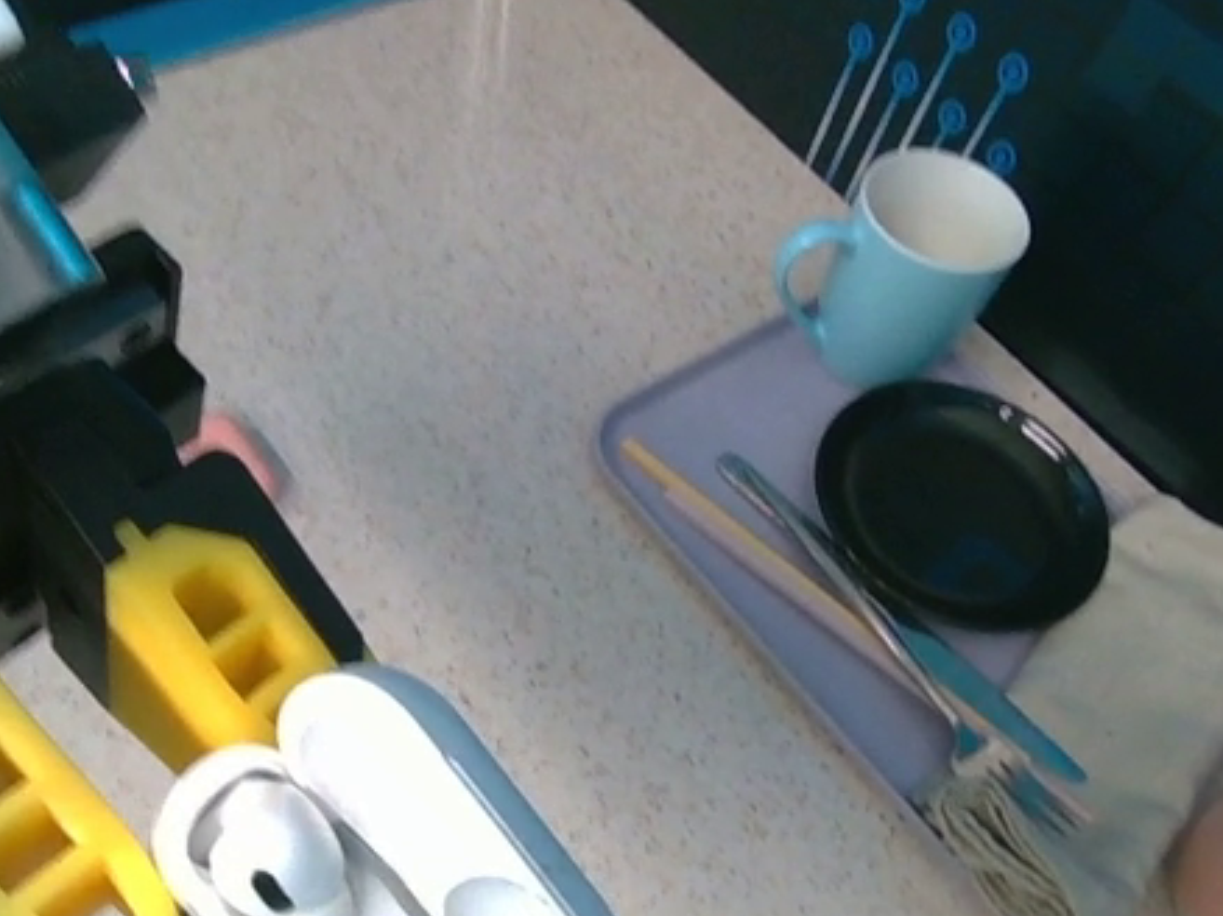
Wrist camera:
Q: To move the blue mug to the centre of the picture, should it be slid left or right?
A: Left
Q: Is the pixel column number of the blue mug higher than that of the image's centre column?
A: Yes
